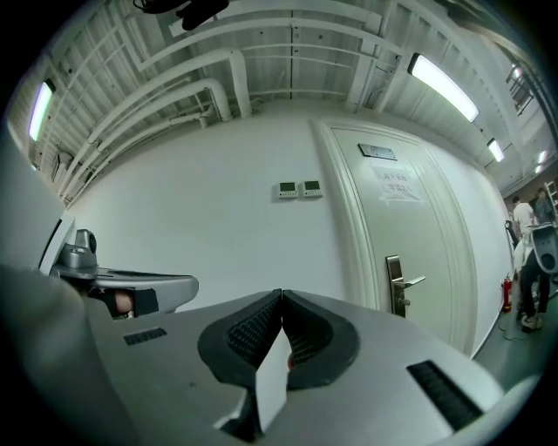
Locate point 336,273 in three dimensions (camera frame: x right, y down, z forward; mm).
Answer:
(212, 190, 470)

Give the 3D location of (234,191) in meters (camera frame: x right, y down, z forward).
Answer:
(-0.228, -0.159, 0.608)

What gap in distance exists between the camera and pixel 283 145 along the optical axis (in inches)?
28.12

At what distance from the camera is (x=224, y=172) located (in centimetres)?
65.3

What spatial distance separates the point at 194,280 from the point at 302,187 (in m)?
0.556

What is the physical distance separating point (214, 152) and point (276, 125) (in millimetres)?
474

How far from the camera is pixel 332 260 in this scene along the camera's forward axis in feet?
1.600

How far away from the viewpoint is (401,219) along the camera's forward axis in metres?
0.545

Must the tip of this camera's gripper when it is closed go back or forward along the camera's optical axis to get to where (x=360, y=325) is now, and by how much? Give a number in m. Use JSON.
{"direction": "back", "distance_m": 0.058}

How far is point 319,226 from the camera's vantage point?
1.765 feet

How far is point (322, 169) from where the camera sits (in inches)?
25.38

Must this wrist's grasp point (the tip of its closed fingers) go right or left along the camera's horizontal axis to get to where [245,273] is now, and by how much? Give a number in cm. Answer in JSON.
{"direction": "left", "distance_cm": 13.3}

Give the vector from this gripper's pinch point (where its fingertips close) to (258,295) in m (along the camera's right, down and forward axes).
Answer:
(-0.011, 0.003, -0.013)

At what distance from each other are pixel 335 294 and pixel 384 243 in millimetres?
326

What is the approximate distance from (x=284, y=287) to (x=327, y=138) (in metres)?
0.852

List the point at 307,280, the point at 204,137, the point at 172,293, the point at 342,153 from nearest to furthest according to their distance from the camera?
the point at 172,293
the point at 307,280
the point at 342,153
the point at 204,137

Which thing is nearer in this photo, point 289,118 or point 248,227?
point 248,227

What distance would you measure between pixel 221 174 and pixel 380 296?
37.64 inches

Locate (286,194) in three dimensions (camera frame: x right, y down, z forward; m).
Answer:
(0.020, -0.131, 0.578)

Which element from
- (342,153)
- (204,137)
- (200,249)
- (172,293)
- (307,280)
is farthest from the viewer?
(204,137)

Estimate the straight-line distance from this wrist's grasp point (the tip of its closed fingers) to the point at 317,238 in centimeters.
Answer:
44.0

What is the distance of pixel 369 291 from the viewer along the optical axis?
43.4 centimetres

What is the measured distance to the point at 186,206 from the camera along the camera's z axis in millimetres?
592

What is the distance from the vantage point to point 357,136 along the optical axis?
2.497 ft

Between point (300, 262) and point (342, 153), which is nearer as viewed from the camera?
point (300, 262)

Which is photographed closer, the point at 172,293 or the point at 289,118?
the point at 172,293

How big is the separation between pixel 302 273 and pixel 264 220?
259 millimetres
